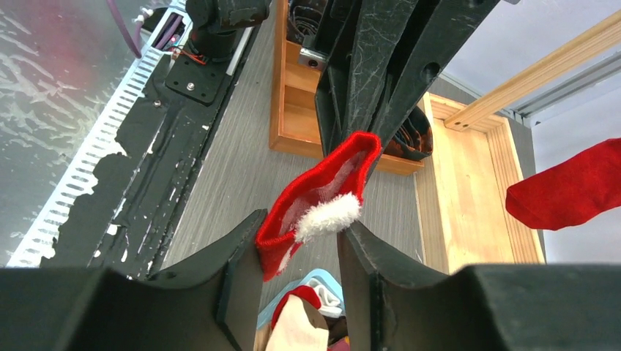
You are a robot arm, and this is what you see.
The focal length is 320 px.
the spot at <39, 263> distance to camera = 32.7 centimetres.
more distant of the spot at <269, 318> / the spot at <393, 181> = The spot at <393, 181>.
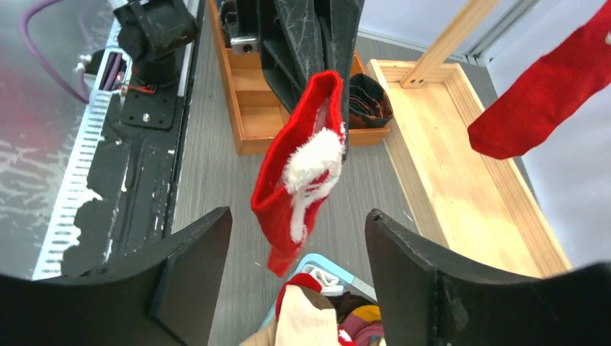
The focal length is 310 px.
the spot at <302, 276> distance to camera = 34.6 centimetres.
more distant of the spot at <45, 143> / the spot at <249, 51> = The spot at <45, 143>.
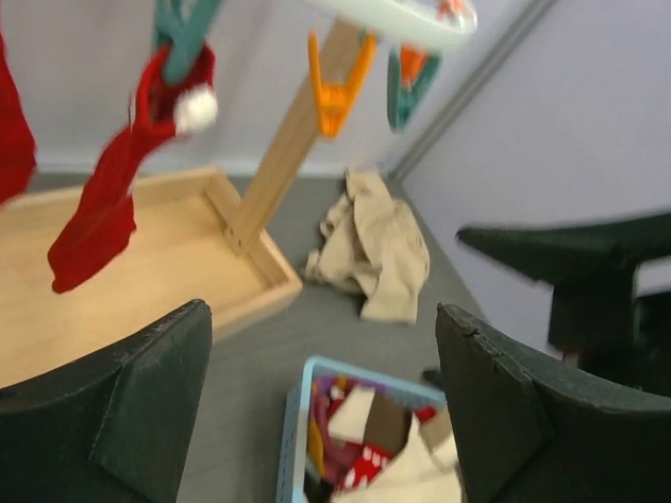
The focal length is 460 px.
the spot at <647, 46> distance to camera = 69.4 centimetres.
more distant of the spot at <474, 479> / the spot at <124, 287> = The spot at <124, 287>.
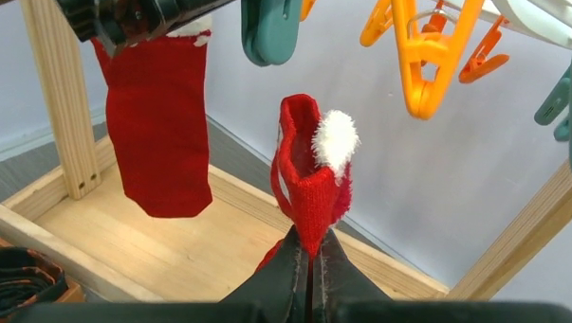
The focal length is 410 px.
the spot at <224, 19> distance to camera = 71.5 centimetres.
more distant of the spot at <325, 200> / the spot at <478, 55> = The spot at <478, 55>.
